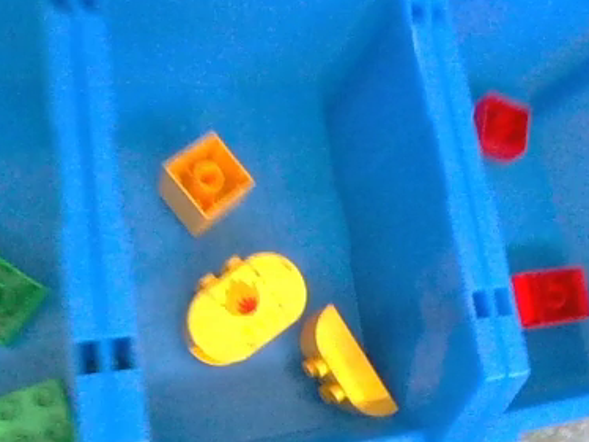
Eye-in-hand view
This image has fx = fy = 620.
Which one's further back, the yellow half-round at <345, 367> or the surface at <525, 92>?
the surface at <525, 92>
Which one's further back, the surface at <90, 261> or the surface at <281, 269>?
the surface at <281, 269>
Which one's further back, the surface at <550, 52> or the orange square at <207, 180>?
the surface at <550, 52>
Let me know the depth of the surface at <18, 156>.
about 324 millimetres
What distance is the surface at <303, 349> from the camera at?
about 330 millimetres
